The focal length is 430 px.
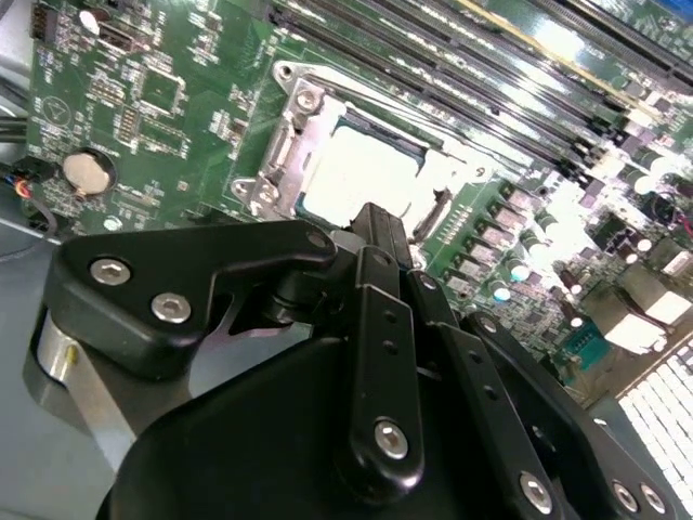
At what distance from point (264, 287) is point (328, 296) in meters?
0.016

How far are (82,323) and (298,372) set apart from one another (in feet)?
0.118

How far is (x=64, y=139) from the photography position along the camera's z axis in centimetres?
19.1

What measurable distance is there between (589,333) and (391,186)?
5.56 inches

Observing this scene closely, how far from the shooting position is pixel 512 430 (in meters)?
0.075

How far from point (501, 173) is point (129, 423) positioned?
177mm

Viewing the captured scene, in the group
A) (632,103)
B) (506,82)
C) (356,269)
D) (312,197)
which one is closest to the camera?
(356,269)

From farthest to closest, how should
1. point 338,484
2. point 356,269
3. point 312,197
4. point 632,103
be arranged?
point 312,197
point 632,103
point 356,269
point 338,484

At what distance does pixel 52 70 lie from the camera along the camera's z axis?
17.7 cm

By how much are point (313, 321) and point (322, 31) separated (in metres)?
0.115

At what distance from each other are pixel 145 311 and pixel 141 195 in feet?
0.513

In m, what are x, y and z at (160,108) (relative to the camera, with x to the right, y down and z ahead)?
(-0.079, -0.064, 0.183)

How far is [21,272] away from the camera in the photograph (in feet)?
0.619

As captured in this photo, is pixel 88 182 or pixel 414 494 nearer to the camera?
pixel 414 494

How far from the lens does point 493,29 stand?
162 millimetres

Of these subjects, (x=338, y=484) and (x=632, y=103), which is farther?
(x=632, y=103)

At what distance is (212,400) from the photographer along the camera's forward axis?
64mm

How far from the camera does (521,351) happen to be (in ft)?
0.375

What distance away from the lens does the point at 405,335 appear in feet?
0.290

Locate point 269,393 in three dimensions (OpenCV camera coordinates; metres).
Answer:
(-0.012, 0.022, 0.069)

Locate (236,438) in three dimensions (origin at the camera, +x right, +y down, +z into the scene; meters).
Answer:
(-0.015, 0.025, 0.060)

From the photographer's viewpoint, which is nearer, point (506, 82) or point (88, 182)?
point (506, 82)

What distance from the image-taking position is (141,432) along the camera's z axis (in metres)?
0.062
